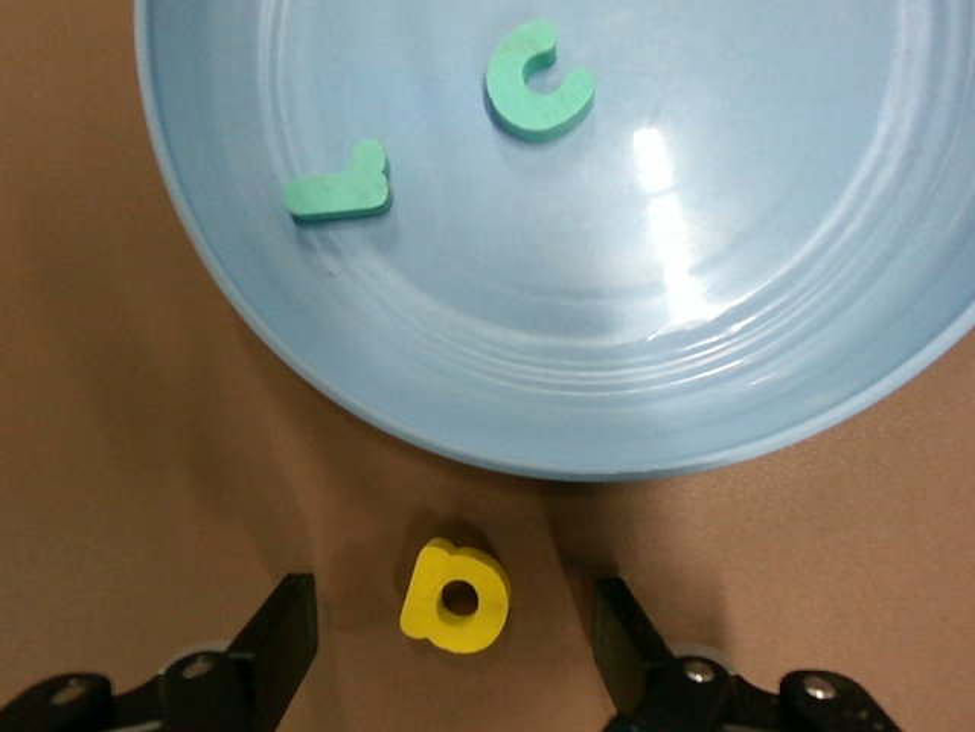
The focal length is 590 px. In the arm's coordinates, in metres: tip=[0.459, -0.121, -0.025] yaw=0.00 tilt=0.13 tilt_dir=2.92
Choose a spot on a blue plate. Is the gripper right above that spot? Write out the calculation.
Blue plate: at (678, 285)
Spot straight below the gripper: (455, 596)
Offset right in the picture ~ 0.057 m
Offset up in the picture ~ 0.083 m
Picture right, in the arm's axes = (cos(yaw), sin(yaw)) = (cos(0.00), sin(0.00)) = (1.000, 0.000)
Picture up, in the arm's axes = (-sin(yaw), cos(yaw)) = (0.000, 1.000)
Move = offset right * picture right + offset up * picture up = 0.057 * (1.000, 0.000) + 0.083 * (0.000, 1.000) = (0.057, 0.083) m
New position = tip + move = (0.459, -0.121) + (0.057, 0.083) = (0.516, -0.038) m
Distance to move = sqrt(0.057**2 + 0.083**2) = 0.101 m
Lined up (within 0.02 m)? 0.101 >= 0.02, so no
